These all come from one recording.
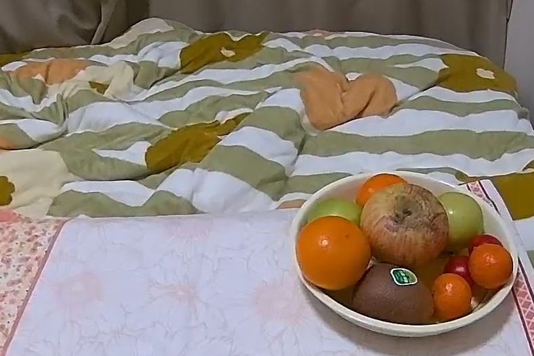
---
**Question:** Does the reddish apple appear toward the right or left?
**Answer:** right

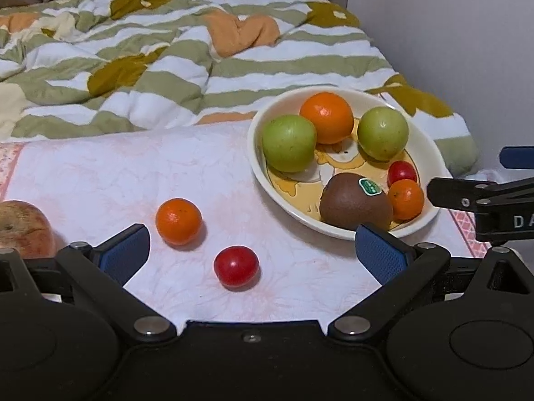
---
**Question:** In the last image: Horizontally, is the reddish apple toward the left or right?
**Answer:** left

